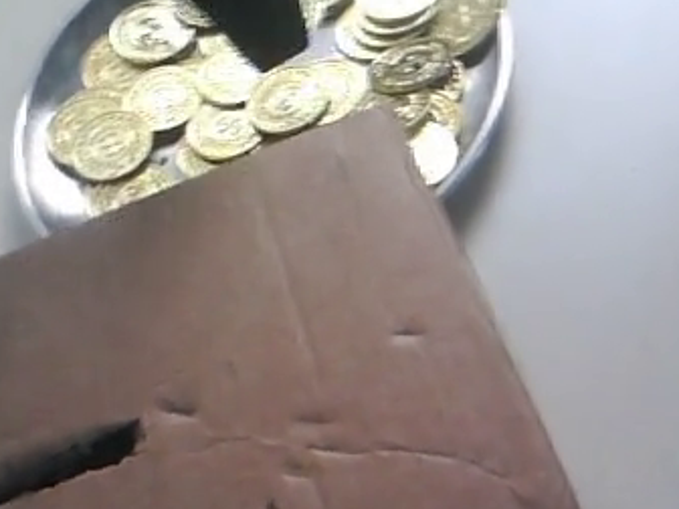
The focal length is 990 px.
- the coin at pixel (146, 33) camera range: 17 inches.
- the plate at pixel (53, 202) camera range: 16 inches.
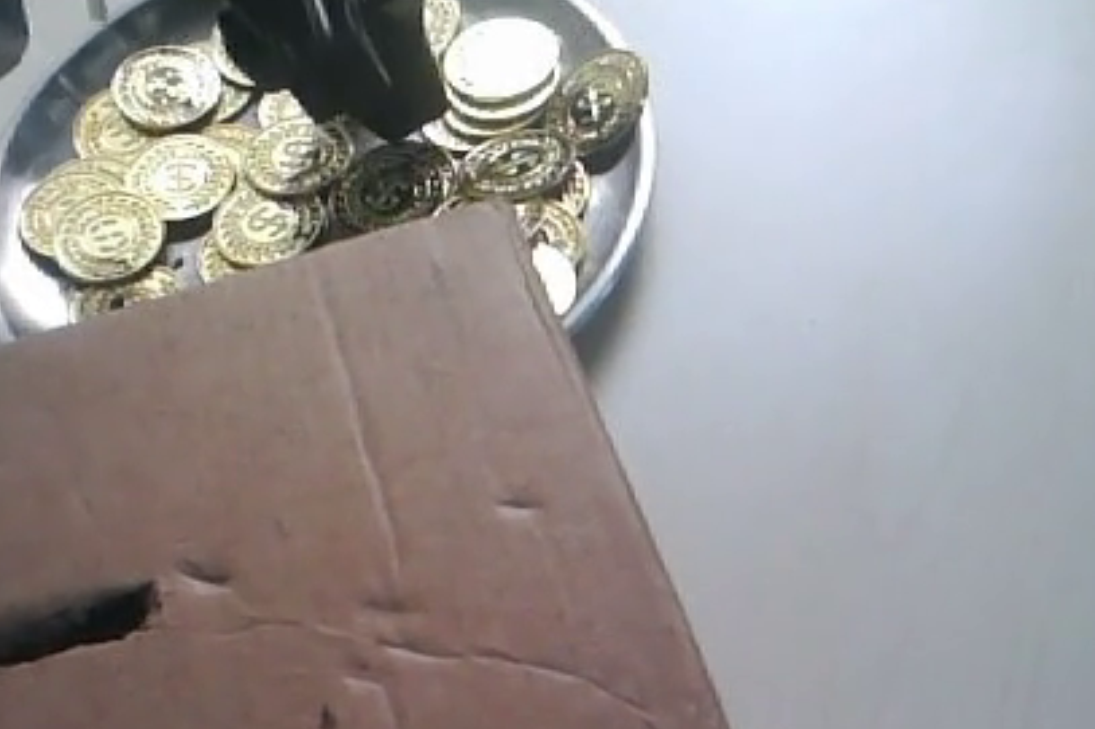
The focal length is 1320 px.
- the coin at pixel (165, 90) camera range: 17 inches.
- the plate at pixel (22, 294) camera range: 16 inches.
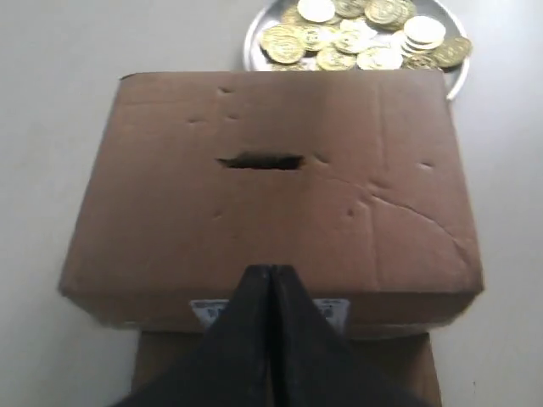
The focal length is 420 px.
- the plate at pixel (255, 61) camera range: 16 inches.
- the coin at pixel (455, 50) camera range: 15 inches.
